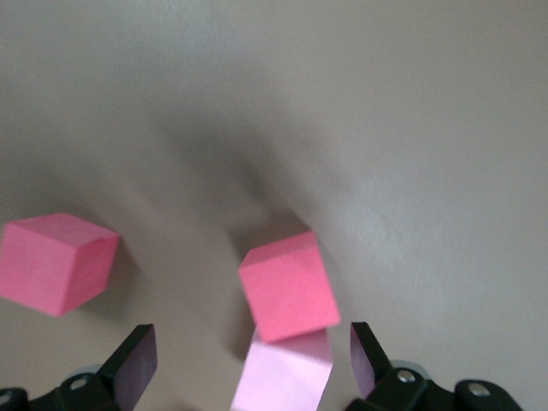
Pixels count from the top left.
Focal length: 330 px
Would the pink matte foam cube at pixel (56, 256) sit on the left once the photo is rotated through 180 degrees?
No
From the camera's view, the pink block at pixel (284, 278) is on which side of the pink matte foam cube at pixel (56, 256): left or right?
Right
